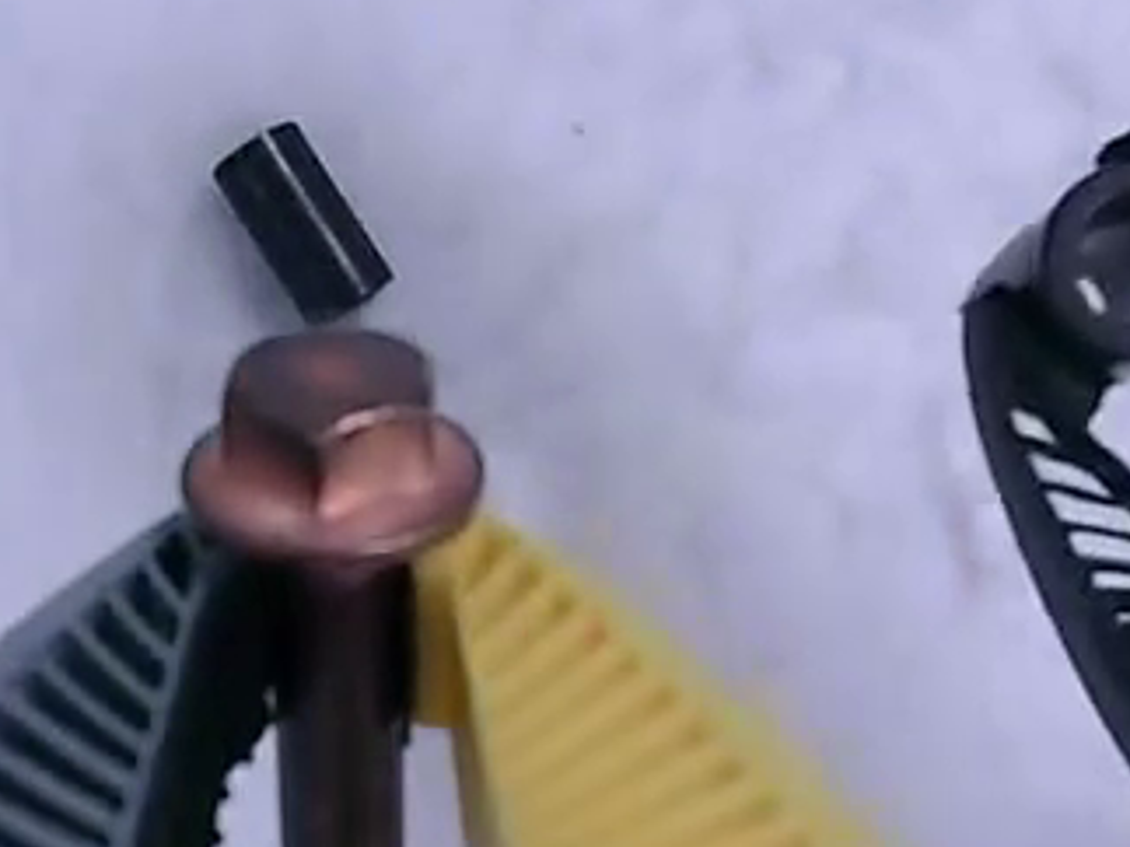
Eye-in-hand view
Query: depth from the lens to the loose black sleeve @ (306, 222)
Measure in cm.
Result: 27.3 centimetres.
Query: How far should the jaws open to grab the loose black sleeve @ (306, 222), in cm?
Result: 1.7 centimetres.
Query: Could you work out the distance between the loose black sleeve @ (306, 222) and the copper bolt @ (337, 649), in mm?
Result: 166 millimetres.
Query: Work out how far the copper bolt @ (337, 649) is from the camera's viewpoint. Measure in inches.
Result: 4.4 inches.
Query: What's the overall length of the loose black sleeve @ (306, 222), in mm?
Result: 35 millimetres.
